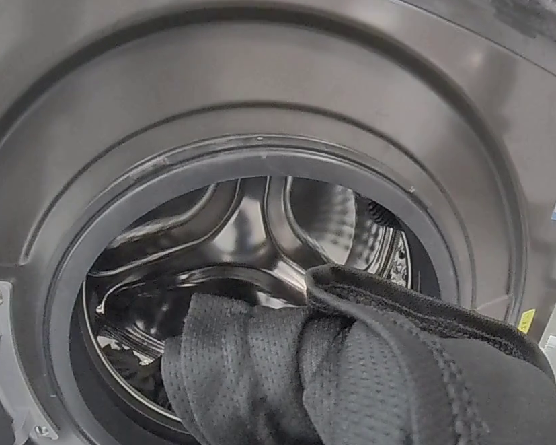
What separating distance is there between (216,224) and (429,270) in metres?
0.320

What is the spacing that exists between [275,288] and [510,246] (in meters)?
0.382

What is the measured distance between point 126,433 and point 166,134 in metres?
0.240

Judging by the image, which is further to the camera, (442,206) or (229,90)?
(442,206)

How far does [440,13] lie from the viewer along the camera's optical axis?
0.571ft

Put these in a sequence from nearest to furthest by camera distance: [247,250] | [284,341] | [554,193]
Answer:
1. [284,341]
2. [554,193]
3. [247,250]

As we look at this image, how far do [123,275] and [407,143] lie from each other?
45.1cm

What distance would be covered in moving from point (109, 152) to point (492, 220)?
26.2cm

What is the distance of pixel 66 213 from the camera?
18.8 centimetres

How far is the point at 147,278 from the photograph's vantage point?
52.2 cm

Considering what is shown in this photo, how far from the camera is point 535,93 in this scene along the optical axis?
0.200m

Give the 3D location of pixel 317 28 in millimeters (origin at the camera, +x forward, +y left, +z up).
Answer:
(175, -17, 104)

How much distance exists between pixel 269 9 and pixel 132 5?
0.067 meters

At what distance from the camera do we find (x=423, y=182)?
21.9cm

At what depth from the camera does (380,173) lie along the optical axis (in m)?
0.208

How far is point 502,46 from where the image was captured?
7.32 inches

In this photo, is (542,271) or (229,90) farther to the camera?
(542,271)

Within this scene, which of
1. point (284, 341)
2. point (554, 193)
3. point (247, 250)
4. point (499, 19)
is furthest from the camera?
point (247, 250)

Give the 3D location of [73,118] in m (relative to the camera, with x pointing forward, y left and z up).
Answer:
(0.173, 0.107, 0.054)

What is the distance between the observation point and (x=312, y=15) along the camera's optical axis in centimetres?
17.0

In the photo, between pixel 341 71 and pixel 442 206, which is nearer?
pixel 341 71

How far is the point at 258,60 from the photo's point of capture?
0.180 meters

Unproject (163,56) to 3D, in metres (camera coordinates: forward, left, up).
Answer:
(0.171, 0.060, 0.083)
